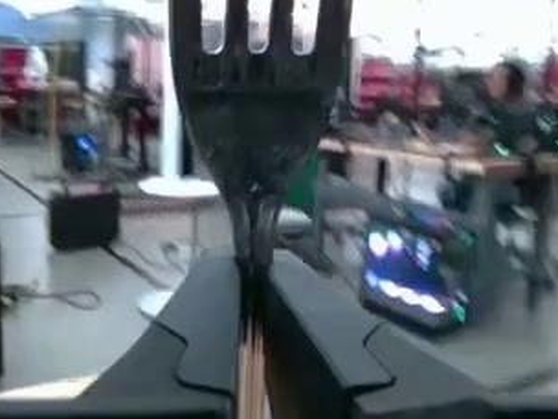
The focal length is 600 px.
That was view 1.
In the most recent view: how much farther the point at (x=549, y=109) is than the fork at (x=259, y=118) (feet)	11
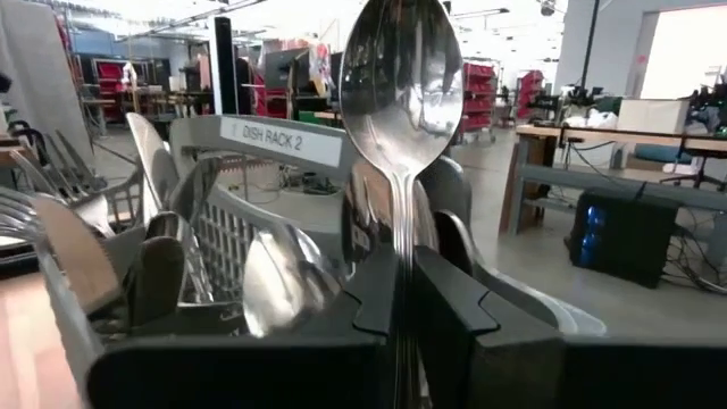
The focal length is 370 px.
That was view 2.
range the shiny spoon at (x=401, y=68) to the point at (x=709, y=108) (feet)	9
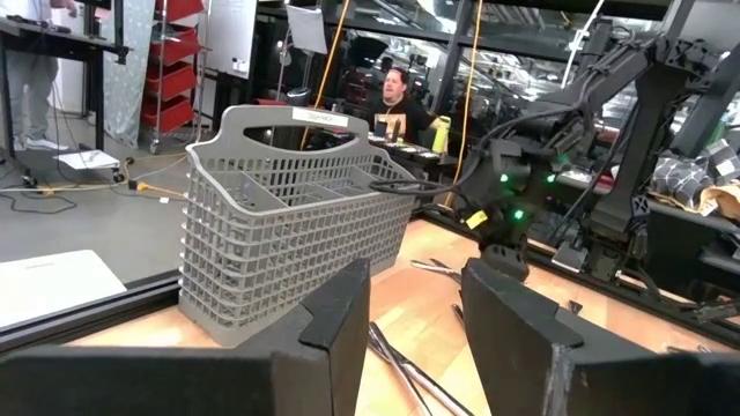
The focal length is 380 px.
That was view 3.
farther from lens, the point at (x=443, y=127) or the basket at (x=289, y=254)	point at (x=443, y=127)
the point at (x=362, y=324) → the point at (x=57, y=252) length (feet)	8
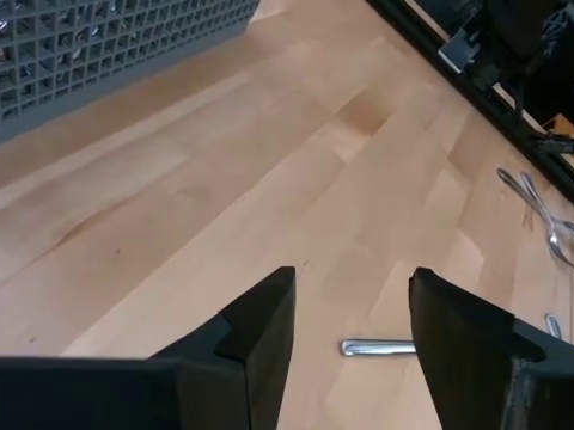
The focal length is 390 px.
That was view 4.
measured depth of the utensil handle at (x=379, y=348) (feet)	1
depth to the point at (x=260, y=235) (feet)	1
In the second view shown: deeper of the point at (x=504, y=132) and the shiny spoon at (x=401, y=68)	point at (x=504, y=132)
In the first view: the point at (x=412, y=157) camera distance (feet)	11
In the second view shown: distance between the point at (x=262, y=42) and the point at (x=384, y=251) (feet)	18
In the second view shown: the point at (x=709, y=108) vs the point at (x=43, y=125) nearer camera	point at (x=709, y=108)
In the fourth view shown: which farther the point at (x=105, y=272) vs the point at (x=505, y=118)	point at (x=505, y=118)
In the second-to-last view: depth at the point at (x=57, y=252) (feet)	6
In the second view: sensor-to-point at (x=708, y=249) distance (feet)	7
